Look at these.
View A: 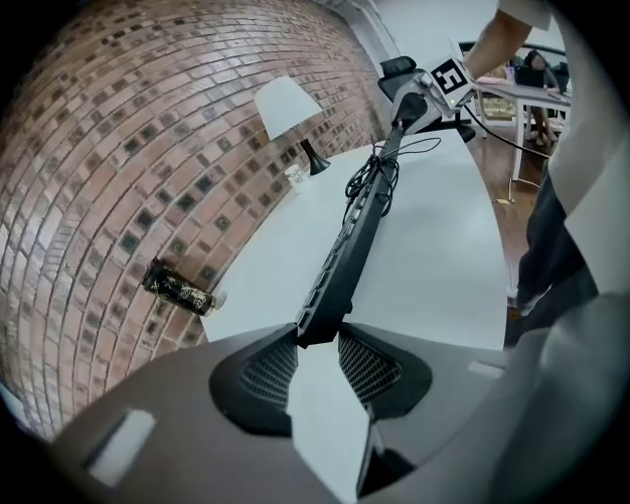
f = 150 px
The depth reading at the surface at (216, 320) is 330 mm.
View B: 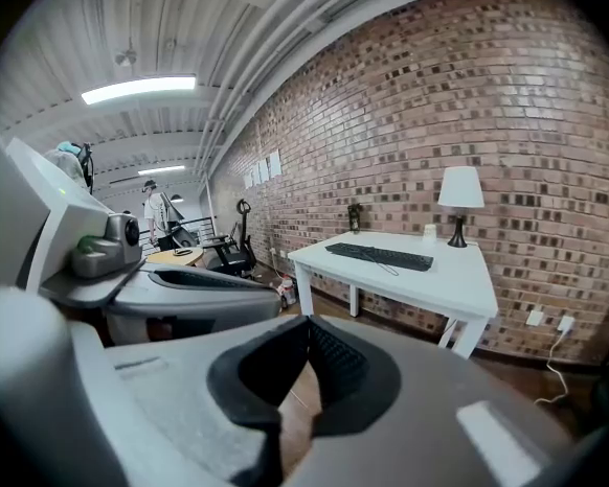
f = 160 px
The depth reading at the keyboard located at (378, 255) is 571 mm.
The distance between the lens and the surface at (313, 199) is 1412 mm.
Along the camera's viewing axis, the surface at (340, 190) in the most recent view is 1164 mm out.
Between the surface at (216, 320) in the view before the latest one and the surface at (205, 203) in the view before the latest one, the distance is 339 mm.
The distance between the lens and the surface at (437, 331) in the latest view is 805 mm.
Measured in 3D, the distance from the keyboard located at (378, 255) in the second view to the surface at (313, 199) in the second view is 978 mm.
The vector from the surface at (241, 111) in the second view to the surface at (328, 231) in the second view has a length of 2641 mm.
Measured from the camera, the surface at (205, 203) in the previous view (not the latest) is 394 mm away.
